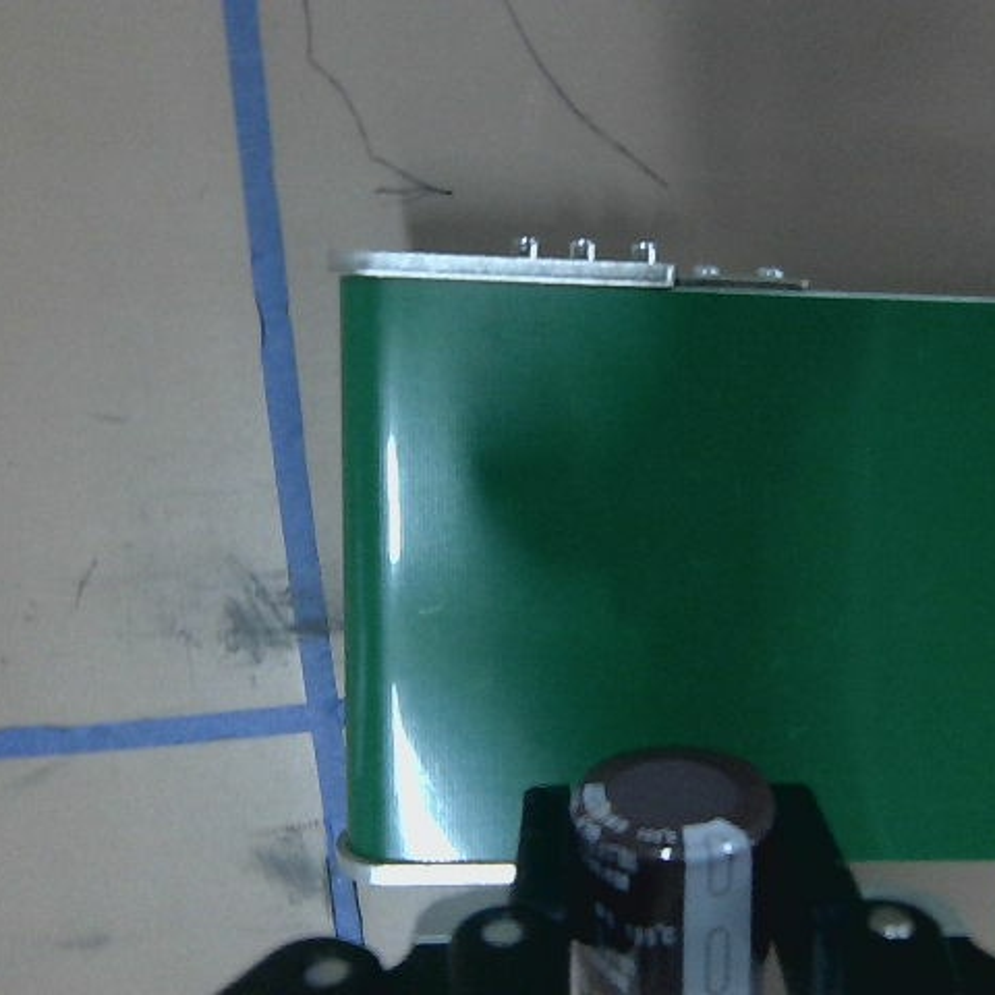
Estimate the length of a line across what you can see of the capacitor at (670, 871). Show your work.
Real size ≈ 2.3 cm
Edges: (585, 871), (755, 871)
Size in the image = 755 - 585 = 170 px
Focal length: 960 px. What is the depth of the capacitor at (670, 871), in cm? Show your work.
Distance = focal length × real size / size in the image = 960 × 2.3 / 170 = 13.0 cm
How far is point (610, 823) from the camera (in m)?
0.13
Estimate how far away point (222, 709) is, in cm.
31.7
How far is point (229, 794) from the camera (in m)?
0.32
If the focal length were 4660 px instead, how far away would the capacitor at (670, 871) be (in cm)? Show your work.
Distance = focal length × real size / size in the image = 4660 × 2.3 / 170 = 63.0 cm
